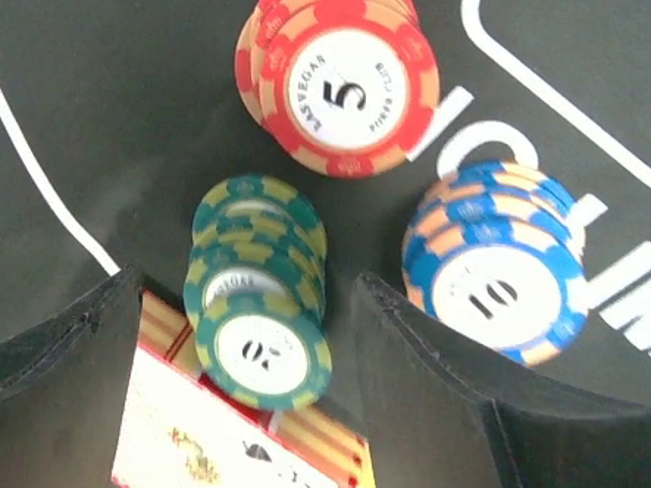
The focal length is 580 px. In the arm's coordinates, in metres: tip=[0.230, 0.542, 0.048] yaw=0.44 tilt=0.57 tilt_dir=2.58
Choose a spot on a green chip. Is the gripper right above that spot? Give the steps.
Green chip: at (263, 350)
Going straight down, the gripper lands at: (248, 277)
Gap right in the image: about 0.005 m
Gap up in the image: about -0.022 m
Image right, in the arm's axes = (cos(yaw), sin(yaw)) = (cos(0.44), sin(0.44)) = (0.905, 0.426)
Image up, in the arm's axes = (-sin(yaw), cos(yaw)) = (-0.426, 0.905)
Move = gap right * image right + gap up * image up = 0.005 * (0.905, 0.426) + (-0.022) * (-0.426, 0.905) = (0.014, -0.018) m
Goal = tip + move = (0.230, 0.542) + (0.014, -0.018) = (0.244, 0.524) m
Length of the move = sqrt(0.014^2 + (-0.018)^2) = 0.023 m
Lined up (within 0.02 m)? 0.023 >= 0.02, so no
